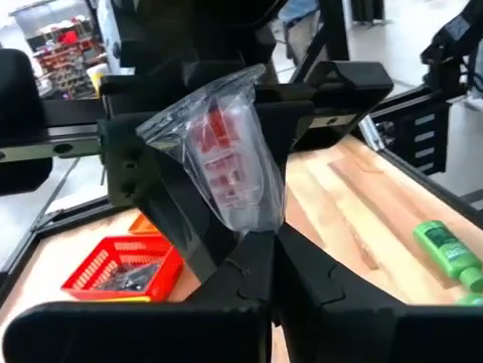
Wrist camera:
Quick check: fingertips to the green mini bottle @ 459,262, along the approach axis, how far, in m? 0.211
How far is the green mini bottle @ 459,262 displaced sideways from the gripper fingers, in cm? 22.8 to the right
